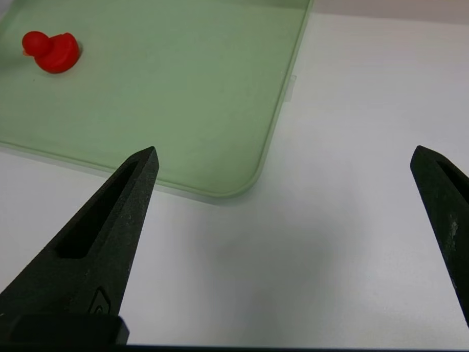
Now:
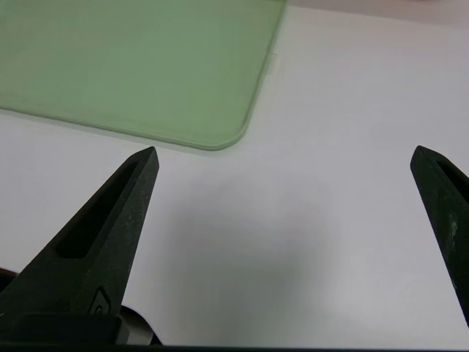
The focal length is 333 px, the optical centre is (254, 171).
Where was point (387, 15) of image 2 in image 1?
[431, 18]
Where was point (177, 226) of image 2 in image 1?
[187, 289]
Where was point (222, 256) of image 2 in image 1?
[235, 326]
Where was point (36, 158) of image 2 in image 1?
[45, 206]
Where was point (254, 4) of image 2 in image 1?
[272, 14]
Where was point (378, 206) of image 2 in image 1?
[416, 271]
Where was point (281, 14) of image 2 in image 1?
[302, 25]
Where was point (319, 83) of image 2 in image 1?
[347, 111]
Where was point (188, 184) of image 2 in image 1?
[200, 238]
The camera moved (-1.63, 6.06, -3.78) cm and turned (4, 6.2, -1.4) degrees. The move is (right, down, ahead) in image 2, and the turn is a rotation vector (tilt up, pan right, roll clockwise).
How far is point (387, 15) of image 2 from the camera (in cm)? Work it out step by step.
Same point in image 1: (431, 18)
Lens distortion: small
With the camera's turn undone = (431, 18) rotated by (-4, -6.2, 1.4) degrees = (386, 56)
Shift in y = 56 − 15 = 41 px
Pixels from centre = 56 − 171 = -115 px
Depth = (focal length × move down − pixels from centre × move ahead) ÷ shift = (333 × 6.06 − (-115) × (-3.78)) ÷ 41 = (2017.98 − 434.7) ÷ 41 = 1583.28 ÷ 41 = 38.6 cm
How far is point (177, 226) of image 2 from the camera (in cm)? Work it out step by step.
Same point in image 1: (187, 289)
Lens distortion: small
With the camera's turn undone = (187, 289) rotated by (-4, -6.2, 1.4) degrees = (143, 318)
Shift in y = 318 − 226 = 92 px
Pixels from centre = 318 − 171 = 147 px
Depth = (focal length × move down − pixels from centre × move ahead) ÷ shift = (333 × 6.06 − 147 × (-3.78)) ÷ 92 = (2017.98 − (-555.66)) ÷ 92 = 2573.64 ÷ 92 = 28.0 cm
